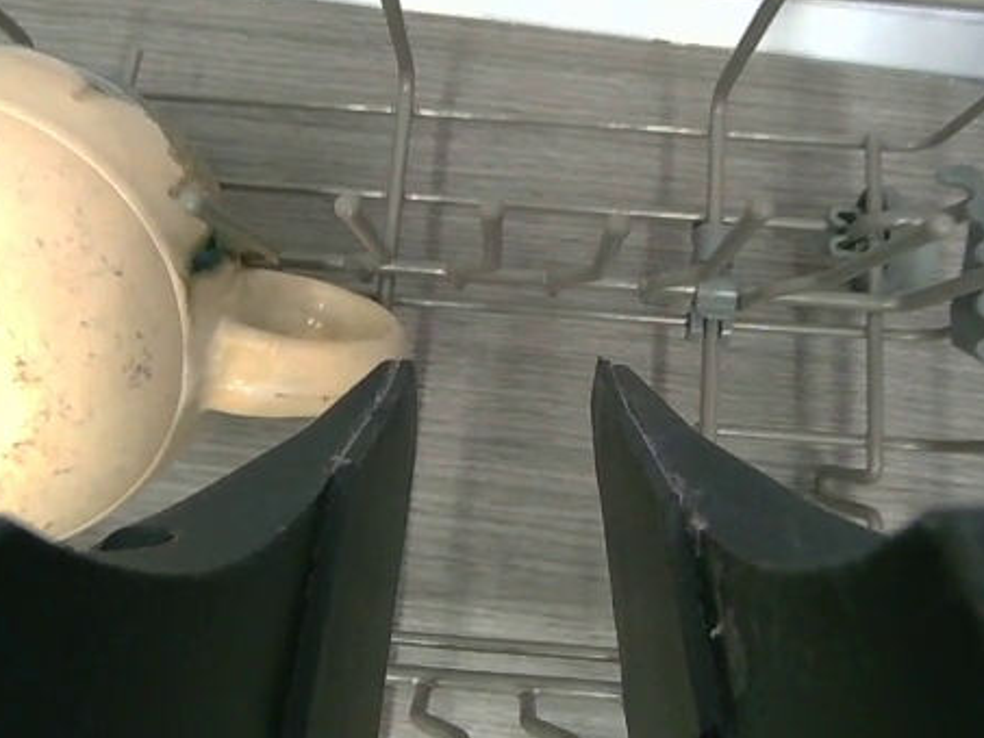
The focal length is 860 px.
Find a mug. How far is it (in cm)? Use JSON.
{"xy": [40, 311], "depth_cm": 13.7}
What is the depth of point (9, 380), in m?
0.14
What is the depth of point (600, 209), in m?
0.28
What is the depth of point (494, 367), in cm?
26.5
